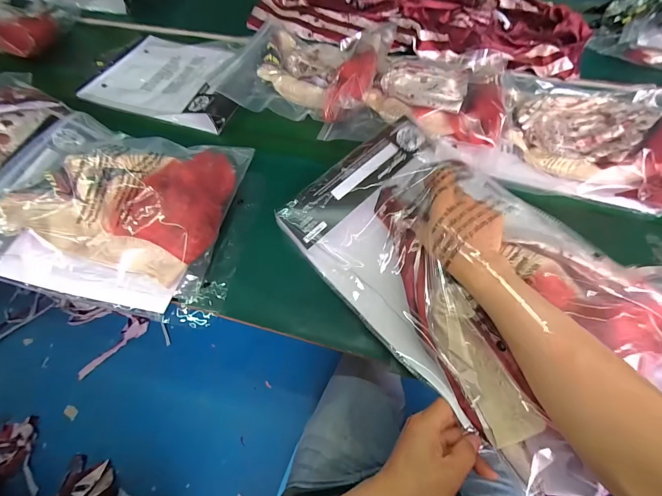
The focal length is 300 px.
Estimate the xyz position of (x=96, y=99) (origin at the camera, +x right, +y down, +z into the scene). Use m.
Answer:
(-0.545, -0.347, 0.706)

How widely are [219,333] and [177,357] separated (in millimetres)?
188

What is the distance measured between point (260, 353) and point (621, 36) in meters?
1.372

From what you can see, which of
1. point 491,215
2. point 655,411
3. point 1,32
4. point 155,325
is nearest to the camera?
point 655,411

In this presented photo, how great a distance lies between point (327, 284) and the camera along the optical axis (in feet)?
1.534

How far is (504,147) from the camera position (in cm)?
62.2

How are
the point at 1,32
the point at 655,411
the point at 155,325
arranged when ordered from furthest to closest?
the point at 155,325 → the point at 1,32 → the point at 655,411

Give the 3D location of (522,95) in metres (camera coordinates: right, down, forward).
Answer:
(0.405, -0.325, 0.644)

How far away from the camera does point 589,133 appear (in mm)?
540

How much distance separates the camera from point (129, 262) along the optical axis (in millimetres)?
459

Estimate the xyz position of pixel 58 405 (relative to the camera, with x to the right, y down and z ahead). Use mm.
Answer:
(-1001, 578, 1113)

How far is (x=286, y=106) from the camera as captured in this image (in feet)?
2.194

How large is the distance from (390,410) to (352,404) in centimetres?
9.0

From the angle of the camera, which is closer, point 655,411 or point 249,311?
point 655,411

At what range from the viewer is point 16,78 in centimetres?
61.2

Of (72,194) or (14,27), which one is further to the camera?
(14,27)

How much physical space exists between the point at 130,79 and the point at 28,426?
1.180 m

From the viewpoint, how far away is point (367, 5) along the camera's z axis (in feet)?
2.888

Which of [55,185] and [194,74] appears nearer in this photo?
[55,185]

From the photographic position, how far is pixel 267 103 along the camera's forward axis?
2.179ft

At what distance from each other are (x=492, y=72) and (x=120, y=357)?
59.38 inches

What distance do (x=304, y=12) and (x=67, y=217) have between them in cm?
77.5

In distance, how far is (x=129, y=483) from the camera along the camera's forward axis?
3.193ft
